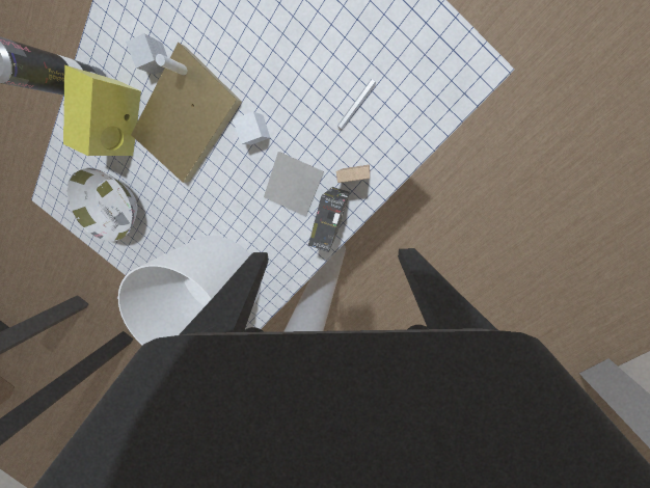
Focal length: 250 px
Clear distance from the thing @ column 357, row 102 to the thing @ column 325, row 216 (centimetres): 8.6 cm
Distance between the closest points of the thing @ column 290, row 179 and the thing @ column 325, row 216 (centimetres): 2.2 cm
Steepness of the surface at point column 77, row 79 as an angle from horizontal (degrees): 1°
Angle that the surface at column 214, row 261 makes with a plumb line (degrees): 0°
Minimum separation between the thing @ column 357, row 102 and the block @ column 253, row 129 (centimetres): 11.0 cm
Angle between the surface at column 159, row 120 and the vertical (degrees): 90°
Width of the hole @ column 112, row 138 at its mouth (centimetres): 4.0 cm
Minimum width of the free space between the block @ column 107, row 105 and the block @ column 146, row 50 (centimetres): 3.8 cm
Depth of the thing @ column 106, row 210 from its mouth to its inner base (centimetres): 3.2 cm
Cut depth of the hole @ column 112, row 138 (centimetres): 0.7 cm
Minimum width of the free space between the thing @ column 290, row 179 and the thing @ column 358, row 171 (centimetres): 2.9 cm
